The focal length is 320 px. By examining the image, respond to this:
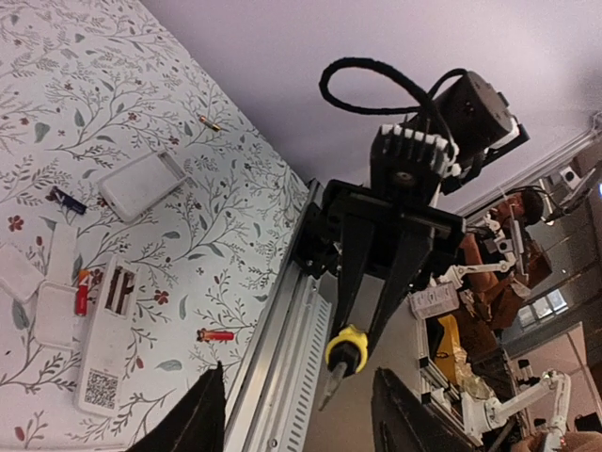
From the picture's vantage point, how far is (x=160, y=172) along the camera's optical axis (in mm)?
377

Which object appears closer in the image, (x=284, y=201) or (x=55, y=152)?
(x=55, y=152)

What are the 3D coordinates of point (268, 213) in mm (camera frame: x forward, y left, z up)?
(561, 52, 15)

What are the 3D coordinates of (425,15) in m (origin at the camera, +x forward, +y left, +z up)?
(0.543, -0.267, 0.433)

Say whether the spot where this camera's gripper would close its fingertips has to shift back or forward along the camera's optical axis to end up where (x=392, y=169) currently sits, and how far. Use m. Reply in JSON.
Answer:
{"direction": "forward", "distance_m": 0.057}

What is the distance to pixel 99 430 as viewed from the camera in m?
0.189

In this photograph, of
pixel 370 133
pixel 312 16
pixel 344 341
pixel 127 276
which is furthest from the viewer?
pixel 370 133

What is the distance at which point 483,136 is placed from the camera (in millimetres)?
202

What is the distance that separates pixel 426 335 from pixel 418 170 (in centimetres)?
90.9

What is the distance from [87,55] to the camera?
1.235 feet

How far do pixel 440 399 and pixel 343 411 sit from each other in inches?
16.87

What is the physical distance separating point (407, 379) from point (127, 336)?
0.627 m

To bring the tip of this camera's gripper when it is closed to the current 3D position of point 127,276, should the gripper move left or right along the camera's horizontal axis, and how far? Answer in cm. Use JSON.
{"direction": "left", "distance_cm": 16.4}

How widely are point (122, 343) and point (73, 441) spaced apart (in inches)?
3.86

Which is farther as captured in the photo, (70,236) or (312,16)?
(312,16)

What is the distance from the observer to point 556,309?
3.803 meters

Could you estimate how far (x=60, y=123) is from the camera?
29.7 cm

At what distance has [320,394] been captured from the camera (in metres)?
0.414

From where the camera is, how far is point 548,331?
143.13 inches

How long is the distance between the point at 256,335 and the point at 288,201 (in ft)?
1.013

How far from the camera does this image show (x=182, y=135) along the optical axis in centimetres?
47.5

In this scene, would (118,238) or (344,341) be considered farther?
(118,238)

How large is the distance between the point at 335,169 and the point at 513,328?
16.437 feet

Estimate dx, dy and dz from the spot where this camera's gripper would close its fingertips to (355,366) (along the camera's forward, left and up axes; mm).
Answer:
(44, -26, -15)

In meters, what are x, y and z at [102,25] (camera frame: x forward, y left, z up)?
(0.431, 0.353, 0.353)

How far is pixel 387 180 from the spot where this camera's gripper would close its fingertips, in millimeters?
114

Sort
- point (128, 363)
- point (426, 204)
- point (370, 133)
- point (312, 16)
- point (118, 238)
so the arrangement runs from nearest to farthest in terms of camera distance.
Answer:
1. point (426, 204)
2. point (128, 363)
3. point (118, 238)
4. point (312, 16)
5. point (370, 133)
